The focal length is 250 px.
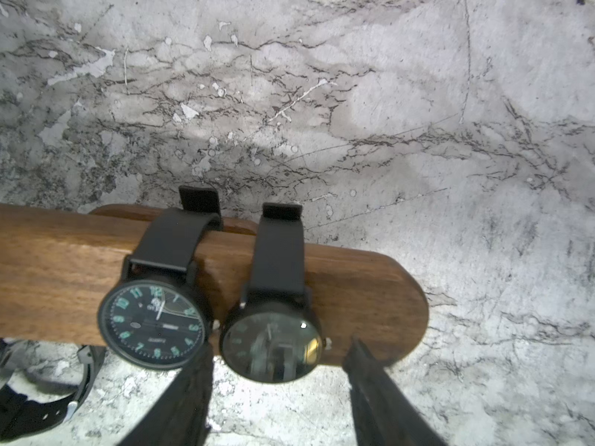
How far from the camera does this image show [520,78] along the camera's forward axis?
20.8cm

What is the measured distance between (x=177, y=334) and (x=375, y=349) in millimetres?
84

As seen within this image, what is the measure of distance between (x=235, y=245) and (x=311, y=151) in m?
0.110

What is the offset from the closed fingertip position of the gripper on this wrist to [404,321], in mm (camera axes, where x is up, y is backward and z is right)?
(8, -17, 52)

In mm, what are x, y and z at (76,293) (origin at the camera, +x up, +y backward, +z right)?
(-25, -91, -85)

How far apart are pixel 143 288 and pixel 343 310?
78mm

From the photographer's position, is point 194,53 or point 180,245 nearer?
point 180,245

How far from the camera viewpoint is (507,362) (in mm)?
222

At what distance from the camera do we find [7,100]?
0.155 meters

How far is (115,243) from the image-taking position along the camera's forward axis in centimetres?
9.0

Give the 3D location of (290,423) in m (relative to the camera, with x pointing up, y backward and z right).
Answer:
(-0.145, -0.198, -0.006)

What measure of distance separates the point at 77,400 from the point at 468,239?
301 mm

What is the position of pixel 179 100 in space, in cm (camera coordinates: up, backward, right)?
(8.2, -17.1, -8.4)

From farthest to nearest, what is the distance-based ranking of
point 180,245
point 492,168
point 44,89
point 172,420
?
point 492,168 > point 44,89 > point 180,245 > point 172,420

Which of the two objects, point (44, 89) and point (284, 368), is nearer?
point (284, 368)

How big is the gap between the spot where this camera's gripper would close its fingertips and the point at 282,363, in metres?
0.003

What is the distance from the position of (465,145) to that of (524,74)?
7.2cm

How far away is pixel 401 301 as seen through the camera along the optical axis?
0.110m

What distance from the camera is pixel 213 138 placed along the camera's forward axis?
0.579 feet

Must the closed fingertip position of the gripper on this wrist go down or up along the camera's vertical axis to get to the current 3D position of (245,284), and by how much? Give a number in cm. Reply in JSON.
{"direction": "up", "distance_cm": 2.6}

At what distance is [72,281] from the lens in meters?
0.090

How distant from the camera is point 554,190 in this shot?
0.218 meters

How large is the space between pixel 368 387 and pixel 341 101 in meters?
0.172

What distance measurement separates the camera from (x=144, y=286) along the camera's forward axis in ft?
0.278

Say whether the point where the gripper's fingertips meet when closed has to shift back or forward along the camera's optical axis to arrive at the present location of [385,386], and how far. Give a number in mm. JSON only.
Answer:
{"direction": "back", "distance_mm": 23}

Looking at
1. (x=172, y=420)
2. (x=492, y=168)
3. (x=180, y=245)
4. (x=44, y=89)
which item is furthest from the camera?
(x=492, y=168)

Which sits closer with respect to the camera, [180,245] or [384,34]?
[180,245]
